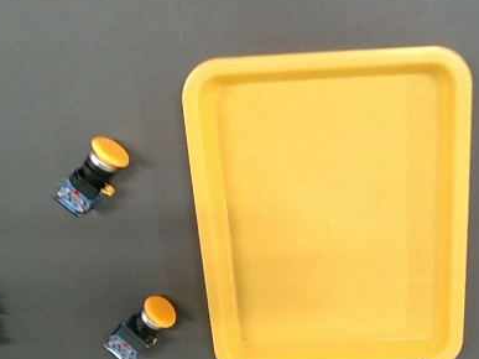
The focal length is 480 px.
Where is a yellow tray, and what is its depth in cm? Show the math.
Pixel: (334, 209)
Edges: (197, 220), (468, 207)
Span in the image = sqrt((468 - 197)^2 + (220 - 207)^2) = 271 px
Actual span ≈ 26.7 cm
Distance = focal length * actual span / span in the image = 480 * 26.7 / 271 = 47.3 cm
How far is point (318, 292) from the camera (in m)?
0.52
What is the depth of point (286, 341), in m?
0.54
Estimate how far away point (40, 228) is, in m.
0.51
